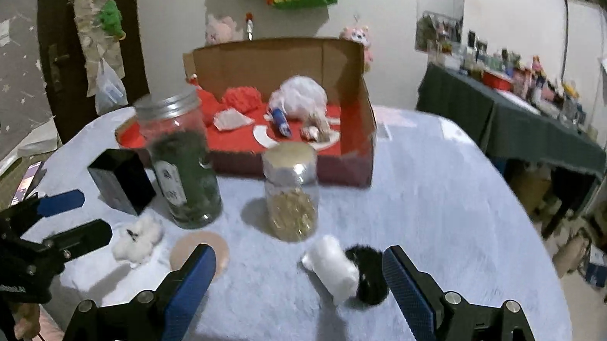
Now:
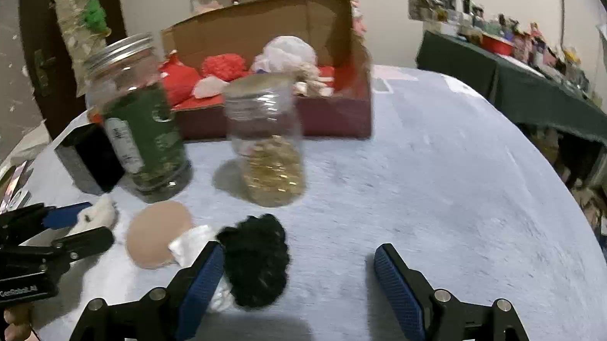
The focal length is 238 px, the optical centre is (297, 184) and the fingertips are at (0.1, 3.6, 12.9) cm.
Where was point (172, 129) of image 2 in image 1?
[210, 171]
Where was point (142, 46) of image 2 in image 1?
[191, 104]
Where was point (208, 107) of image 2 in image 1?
[240, 152]
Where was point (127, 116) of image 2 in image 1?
[176, 161]
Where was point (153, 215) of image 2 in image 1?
[194, 242]
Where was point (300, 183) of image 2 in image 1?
[313, 226]
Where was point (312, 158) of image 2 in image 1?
[322, 203]
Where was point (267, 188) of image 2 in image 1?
[289, 229]
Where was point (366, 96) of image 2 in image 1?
[369, 158]
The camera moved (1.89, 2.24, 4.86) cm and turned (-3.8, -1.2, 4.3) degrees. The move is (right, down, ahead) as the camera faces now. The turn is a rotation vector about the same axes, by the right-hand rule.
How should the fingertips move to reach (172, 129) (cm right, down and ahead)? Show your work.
Match in image 1: (210, 171)
Lens distortion: too large to triangulate
Depth by eye ≈ 15.7 cm
Right of the camera ≈ -9.3 cm
Down from the camera ≈ -4.1 cm
Offset = (right, down, depth) − fingertips = (-9.3, -4.1, 15.7) − (0.1, 3.6, 12.9) = (-9.4, -7.7, 2.8) cm
Is that point where the fingertips would close? no
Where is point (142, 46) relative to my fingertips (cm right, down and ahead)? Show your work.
Match in image 1: (191, 104)
Lens distortion: too large to triangulate
Depth by eye ≈ 11.1 cm
Right of the camera ≈ -10.1 cm
Down from the camera ≈ -9.0 cm
Offset = (right, down, depth) − fingertips = (-10.1, -9.0, 11.1) − (0.1, 3.6, 12.9) = (-10.2, -12.6, -1.8) cm
Is that point where the fingertips would close? no
